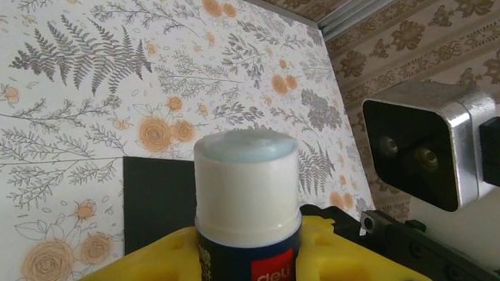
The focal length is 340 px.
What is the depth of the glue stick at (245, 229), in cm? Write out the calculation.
Physical size ≈ 2.3 cm
Edge pixels: (198, 230), (299, 228)
Apparent size = √((299 - 198)² + (230 - 228)²) = 101 px
Distance = focal length · physical size / apparent size = 340 · 2.3 / 101 = 7.7 cm
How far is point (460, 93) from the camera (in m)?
0.115
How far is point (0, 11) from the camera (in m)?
0.339
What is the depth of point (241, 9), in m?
0.621
